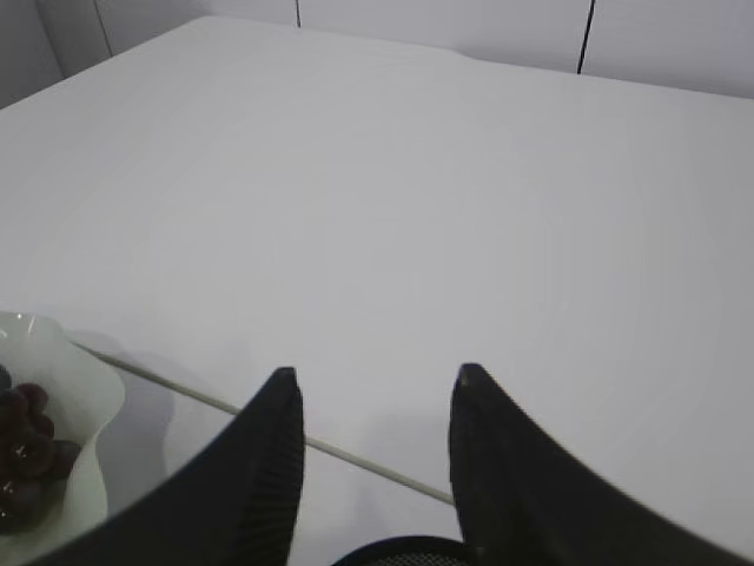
**The pale plate near x=88, y=413 sits on which side of the fingers, left or right? Tell me briefly.**
Should be left.

**Along the gripper's pointing direction, how far is the fingertip plane from the pale plate near x=88, y=413? A rough figure will do. Tell me briefly.**
Around 14 cm to go.

**Tool frame: the pale plate near x=88, y=413's up/down offset from the tool axis? A rough figure will do. Answer in a sentence.**
It's 11 cm down.

